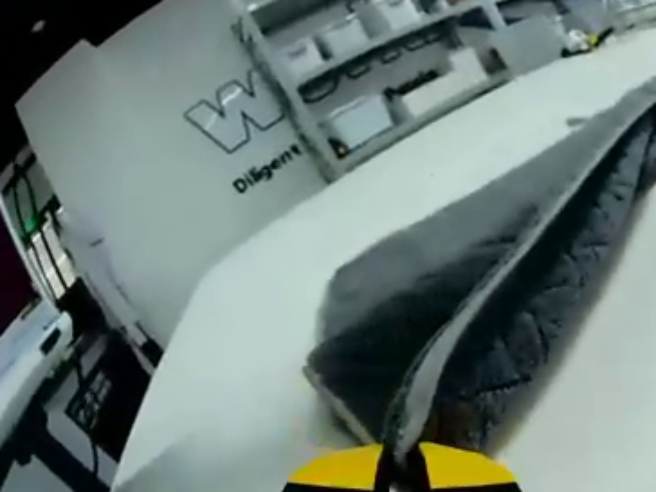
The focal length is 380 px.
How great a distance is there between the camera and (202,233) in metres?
2.567

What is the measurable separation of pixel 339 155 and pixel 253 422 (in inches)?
90.80

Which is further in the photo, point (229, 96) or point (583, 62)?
point (229, 96)

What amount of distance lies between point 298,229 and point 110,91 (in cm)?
240.7

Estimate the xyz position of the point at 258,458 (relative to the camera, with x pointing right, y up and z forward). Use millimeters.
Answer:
(-45, -121, 195)

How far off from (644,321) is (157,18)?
311.9 cm

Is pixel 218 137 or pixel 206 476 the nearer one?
pixel 206 476

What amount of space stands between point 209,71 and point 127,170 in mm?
885

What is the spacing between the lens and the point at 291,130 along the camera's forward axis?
264.1 centimetres

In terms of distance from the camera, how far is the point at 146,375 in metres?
2.224

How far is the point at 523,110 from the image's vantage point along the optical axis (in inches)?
23.82

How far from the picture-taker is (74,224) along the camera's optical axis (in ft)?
6.916

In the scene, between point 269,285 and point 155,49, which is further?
point 155,49

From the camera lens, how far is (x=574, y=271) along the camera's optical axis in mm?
162

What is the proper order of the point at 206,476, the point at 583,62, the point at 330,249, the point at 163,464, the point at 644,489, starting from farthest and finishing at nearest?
the point at 583,62, the point at 330,249, the point at 163,464, the point at 206,476, the point at 644,489

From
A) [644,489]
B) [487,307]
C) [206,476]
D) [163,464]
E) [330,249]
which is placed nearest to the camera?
[644,489]

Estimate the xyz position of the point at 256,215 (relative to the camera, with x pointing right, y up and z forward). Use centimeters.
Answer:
(-50.6, 21.8, 267.6)

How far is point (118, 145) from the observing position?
7.614ft

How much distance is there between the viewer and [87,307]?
248.3 cm

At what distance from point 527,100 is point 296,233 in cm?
54.9

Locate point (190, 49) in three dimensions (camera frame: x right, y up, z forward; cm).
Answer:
(-104.8, 141.3, 238.9)

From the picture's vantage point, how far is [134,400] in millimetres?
2002

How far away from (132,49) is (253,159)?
1.302m
